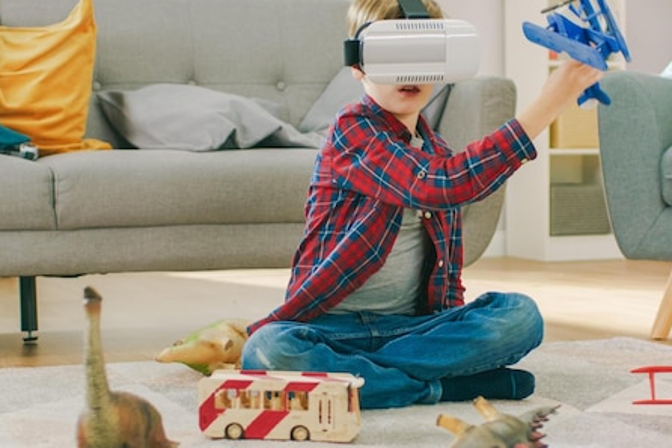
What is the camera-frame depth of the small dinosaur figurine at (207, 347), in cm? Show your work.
Edges: (155, 360), (247, 336)
Actual span parallel to the image plane ~ 15.1 cm
Span in the image = sqrt((247 - 155)**2 + (360 - 336)**2) = 95 px
Focal length ~ 1280 px
Depth = focal length * actual span / span in the image = 1280 * 15.1 / 95 = 203.5 cm
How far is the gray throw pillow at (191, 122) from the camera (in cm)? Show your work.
Edges: (103, 114), (286, 123)
Actual span parallel to the image plane ~ 38.8 cm
Span in the image = sqrt((286 - 103)**2 + (123 - 114)**2) = 183 px
Depth = focal length * actual span / span in the image = 1280 * 38.8 / 183 = 271.4 cm
